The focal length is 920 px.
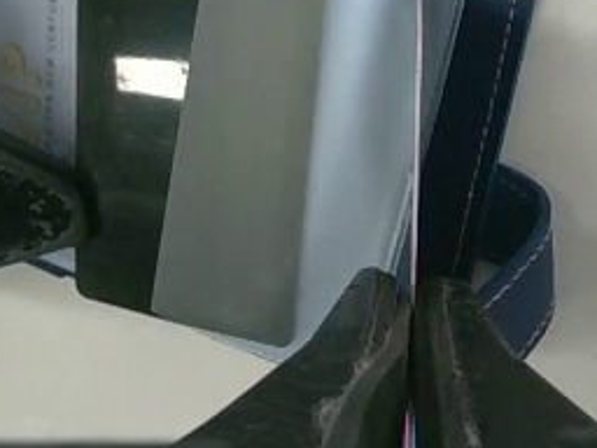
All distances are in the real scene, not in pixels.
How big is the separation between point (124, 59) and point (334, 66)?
0.153ft

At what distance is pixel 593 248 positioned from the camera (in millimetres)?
177

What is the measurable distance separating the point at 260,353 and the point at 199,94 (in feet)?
0.203

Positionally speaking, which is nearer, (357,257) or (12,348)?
(357,257)

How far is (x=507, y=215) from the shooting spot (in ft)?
0.588

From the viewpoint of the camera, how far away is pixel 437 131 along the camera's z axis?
0.175 m

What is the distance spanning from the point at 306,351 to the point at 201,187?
95 mm

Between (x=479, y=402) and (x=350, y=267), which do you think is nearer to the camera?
(x=479, y=402)

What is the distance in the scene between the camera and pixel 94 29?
0.642 feet

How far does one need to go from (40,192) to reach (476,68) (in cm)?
9.6

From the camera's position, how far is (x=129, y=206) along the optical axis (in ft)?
0.674

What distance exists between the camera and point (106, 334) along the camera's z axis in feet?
0.781

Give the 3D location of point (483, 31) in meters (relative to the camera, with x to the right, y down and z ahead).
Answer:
(0.035, -0.036, 0.168)

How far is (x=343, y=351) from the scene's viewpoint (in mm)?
105

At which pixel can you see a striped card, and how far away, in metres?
(201, 134), 0.192 metres

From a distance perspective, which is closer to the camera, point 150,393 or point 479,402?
point 479,402

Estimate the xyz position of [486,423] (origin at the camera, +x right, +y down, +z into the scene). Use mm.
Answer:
(17, 18, 83)

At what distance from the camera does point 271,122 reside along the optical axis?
185 millimetres
